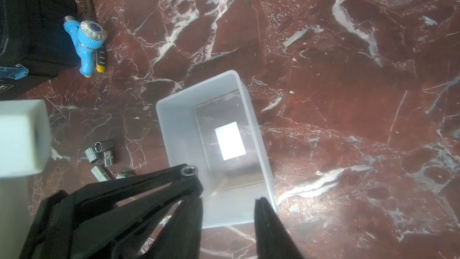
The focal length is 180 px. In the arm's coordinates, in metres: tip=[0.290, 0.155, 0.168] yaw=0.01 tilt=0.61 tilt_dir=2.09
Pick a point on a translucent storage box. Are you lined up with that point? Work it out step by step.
Translucent storage box: pixel (211, 133)
Spot straight below the gripper: (264, 153)
Error right in the picture ≈ -0.081 m
Error up in the picture ≈ 0.022 m
Picture right, in the arm's axes = (cos(yaw), sin(yaw)) = (cos(0.01), sin(0.01)) = (1.000, 0.010)
Picture up, in the arm's axes = (-sin(yaw), cos(yaw)) = (-0.010, 1.000)
Move = error right · picture right + error up · picture up = -0.081 · (1.000, 0.010) + 0.022 · (-0.010, 1.000) = (-0.081, 0.021) m
New position = tip + move = (0.290, 0.155) + (-0.081, 0.021) = (0.209, 0.176) m
Length of the move = √((-0.081)² + 0.021²) = 0.084 m
Lined up (within 0.02 m)? 0.084 ≥ 0.02, so no
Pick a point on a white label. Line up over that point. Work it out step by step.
White label: pixel (232, 149)
Spot straight below the gripper: (264, 153)
Error right in the picture ≈ -0.047 m
Error up in the picture ≈ 0.002 m
Picture right, in the arm's axes = (cos(yaw), sin(yaw)) = (cos(0.01), sin(0.01)) = (1.000, 0.010)
Picture up, in the arm's axes = (-sin(yaw), cos(yaw)) = (-0.010, 1.000)
Move = error right · picture right + error up · picture up = -0.047 · (1.000, 0.010) + 0.002 · (-0.010, 1.000) = (-0.047, 0.002) m
New position = tip + move = (0.290, 0.155) + (-0.047, 0.002) = (0.243, 0.157) m
Length of the move = √((-0.047)² + 0.002²) = 0.047 m
Lined up before moving (within 0.02 m)? 0.047 ≥ 0.02, so no
